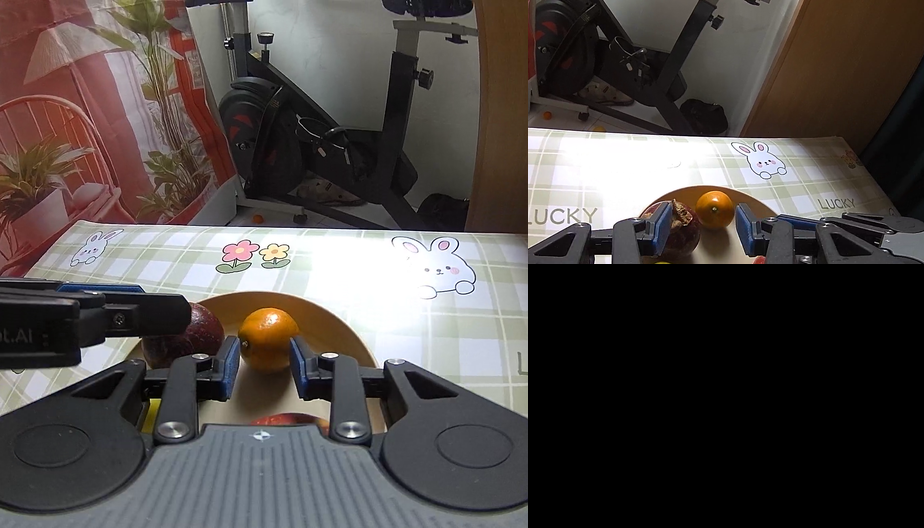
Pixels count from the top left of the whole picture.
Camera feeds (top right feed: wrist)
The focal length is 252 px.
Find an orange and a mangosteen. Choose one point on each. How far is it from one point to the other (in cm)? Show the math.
Orange: pixel (715, 208), depth ≈ 25.6 cm
Mangosteen: pixel (686, 234), depth ≈ 21.4 cm
Difference across the image ≈ 3.1 cm
Depth difference = 25.6 - 21.4 = 4.2 cm
Distance = √(difference across the image² + depth difference²) = √(3.1² + 4.2²) = 5.2 cm
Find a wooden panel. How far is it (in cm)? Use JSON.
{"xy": [858, 40], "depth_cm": 41.6}
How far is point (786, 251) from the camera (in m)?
0.08
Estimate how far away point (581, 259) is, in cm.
7.0
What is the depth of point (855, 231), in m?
0.18
